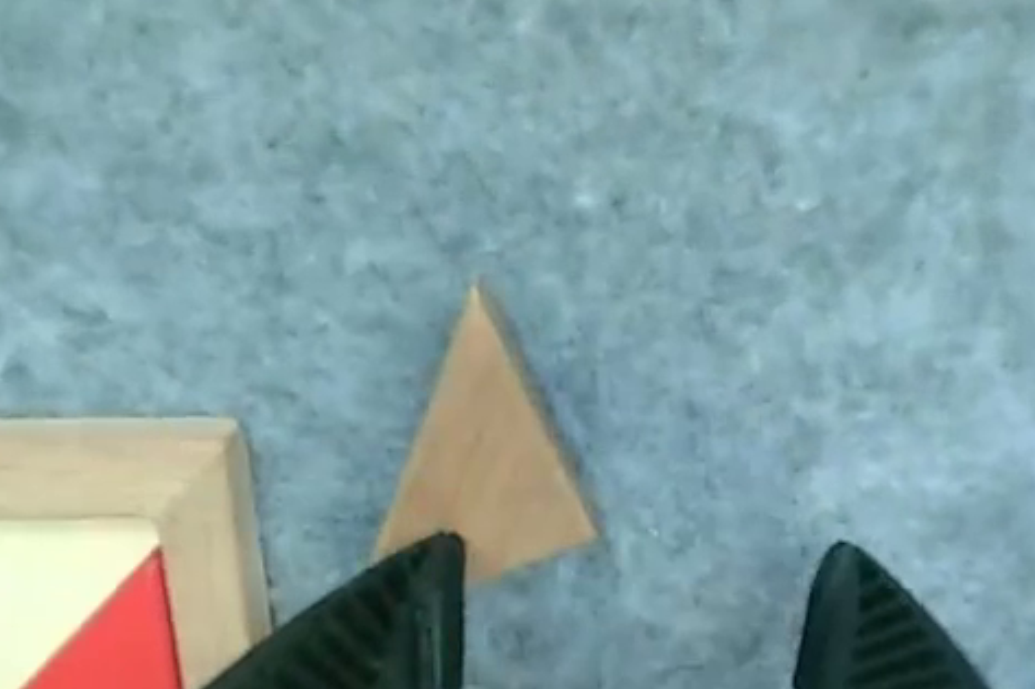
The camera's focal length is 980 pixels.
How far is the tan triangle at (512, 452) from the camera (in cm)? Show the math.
True size: about 2.1 cm
Edge pixels: (422, 420), (576, 476)
Size in pixels = sqrt((576 - 422)^2 + (476 - 420)^2) = 164 px
Depth = focal length * true size / size in pixels = 980 * 2.1 / 164 = 12.5 cm
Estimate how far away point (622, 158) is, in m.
0.11
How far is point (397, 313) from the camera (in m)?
0.12
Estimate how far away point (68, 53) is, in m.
0.11
